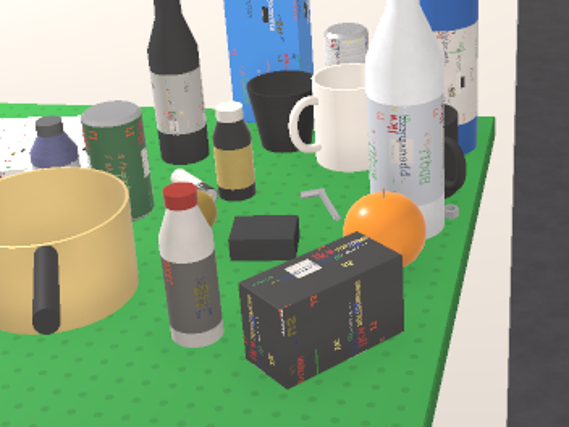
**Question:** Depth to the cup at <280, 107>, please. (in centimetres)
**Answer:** 136.1

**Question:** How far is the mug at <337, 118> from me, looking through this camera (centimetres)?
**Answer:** 131.3

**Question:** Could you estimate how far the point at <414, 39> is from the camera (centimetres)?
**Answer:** 109.7

